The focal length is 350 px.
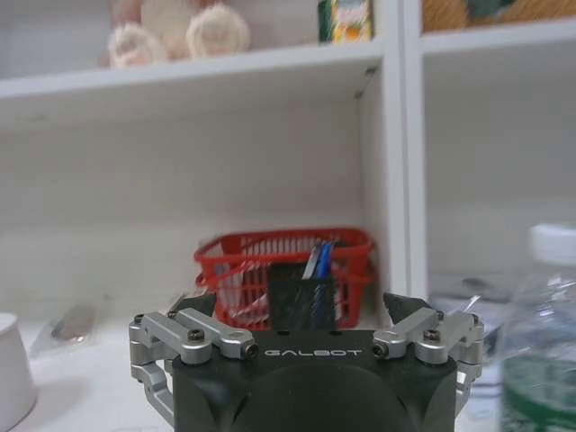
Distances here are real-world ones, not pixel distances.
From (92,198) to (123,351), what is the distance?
323 mm

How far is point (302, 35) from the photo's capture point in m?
0.579

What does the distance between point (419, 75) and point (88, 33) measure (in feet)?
1.894

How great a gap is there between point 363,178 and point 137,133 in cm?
40.7

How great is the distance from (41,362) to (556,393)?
0.538m

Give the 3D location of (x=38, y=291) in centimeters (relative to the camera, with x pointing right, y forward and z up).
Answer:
(-49.3, 70.1, -14.5)

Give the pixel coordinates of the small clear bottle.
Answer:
(540, 346)

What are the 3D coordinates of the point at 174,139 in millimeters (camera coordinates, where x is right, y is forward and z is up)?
(-195, 625, 142)

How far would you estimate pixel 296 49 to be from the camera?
359 mm

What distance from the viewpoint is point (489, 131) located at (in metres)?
0.569

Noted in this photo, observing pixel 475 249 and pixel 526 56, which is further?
pixel 475 249

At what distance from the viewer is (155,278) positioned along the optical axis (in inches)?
26.35

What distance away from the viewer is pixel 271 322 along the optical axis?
1.227 ft

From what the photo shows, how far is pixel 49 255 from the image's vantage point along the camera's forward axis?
68.6 cm

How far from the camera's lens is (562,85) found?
548mm

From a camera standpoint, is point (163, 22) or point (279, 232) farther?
point (279, 232)

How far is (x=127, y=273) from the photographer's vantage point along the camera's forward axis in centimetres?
67.4

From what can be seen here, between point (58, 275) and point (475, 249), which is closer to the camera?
point (475, 249)

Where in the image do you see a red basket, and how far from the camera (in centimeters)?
[256,247], 63.0 centimeters
